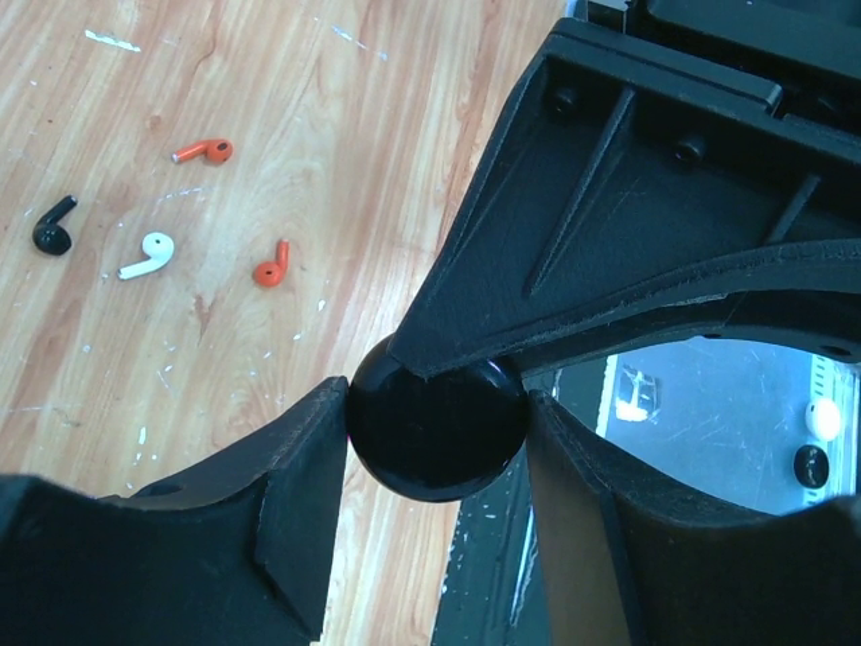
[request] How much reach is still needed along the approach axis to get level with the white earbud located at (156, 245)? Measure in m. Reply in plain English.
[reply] Looking down the gripper's axis, the fingertips are behind the white earbud located at (156, 245) by 0.133 m.
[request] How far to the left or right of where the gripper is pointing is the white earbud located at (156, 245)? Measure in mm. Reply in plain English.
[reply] Seen from the wrist camera, the white earbud located at (156, 245) is offset from the fingertips by 157 mm to the left.
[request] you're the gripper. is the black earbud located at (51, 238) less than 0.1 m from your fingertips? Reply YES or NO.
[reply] NO
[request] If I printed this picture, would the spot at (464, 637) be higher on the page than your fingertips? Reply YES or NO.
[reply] NO.
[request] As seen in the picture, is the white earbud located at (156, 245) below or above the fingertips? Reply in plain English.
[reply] In the picture, the white earbud located at (156, 245) is above the fingertips.
